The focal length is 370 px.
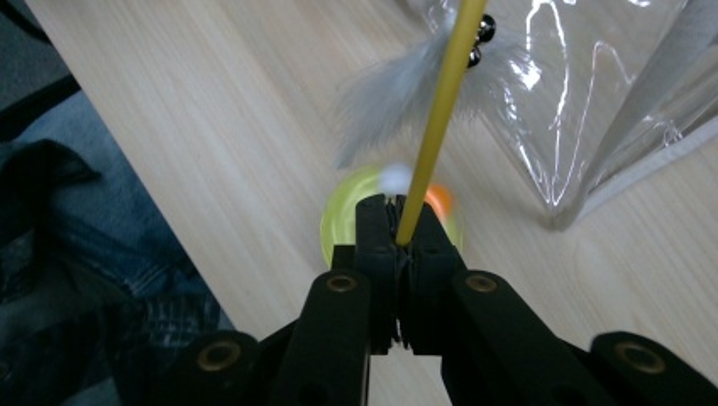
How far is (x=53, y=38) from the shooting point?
0.964 ft

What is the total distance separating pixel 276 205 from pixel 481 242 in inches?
6.15

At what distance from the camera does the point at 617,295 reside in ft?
0.869

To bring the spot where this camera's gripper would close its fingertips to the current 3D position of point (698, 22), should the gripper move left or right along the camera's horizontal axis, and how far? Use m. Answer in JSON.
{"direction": "right", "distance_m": 0.082}

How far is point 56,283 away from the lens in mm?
284

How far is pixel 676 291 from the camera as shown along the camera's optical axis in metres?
0.262

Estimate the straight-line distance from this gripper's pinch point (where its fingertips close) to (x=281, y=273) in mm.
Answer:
189

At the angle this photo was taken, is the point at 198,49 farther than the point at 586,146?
Yes

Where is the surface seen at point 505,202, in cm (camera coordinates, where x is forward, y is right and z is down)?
(26.9, 10.8, 0.0)

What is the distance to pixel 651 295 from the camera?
263mm

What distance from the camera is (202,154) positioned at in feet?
0.938

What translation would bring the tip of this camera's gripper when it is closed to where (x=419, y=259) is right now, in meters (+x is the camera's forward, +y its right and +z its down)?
(-0.031, 0.005, 0.006)

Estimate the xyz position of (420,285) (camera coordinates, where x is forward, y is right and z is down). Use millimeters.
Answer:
(81, 14, 18)

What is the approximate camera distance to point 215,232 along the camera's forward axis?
0.286 meters

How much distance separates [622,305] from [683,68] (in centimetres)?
21.6

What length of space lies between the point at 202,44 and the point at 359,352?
297mm

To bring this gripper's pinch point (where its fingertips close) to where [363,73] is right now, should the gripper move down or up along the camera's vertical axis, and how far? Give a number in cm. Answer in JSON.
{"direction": "up", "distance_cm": 10.3}

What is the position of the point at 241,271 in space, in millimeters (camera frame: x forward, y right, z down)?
(285, -91, 54)

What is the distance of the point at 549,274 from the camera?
26.8 centimetres

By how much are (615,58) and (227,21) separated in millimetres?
289

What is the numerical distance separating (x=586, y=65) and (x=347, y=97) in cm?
17.4

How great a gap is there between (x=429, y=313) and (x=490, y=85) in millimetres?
232

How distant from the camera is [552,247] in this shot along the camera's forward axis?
268 millimetres

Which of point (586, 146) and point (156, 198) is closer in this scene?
point (586, 146)
